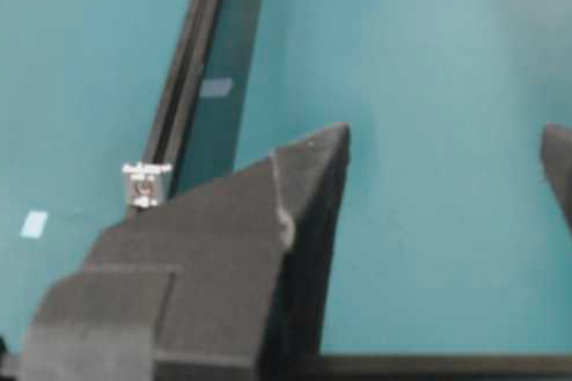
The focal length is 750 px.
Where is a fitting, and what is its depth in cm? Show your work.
Location: (144, 181)
Endpoints: (125, 185), (168, 185)
Size in the image = 168 − 125 = 43 px
Physical size ≈ 2.2 cm
Depth = focal length × physical size ÷ size in the image = 750 × 2.2 ÷ 43 = 38.4 cm
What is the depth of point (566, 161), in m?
0.145
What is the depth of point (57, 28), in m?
0.565
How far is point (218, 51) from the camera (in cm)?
56.4
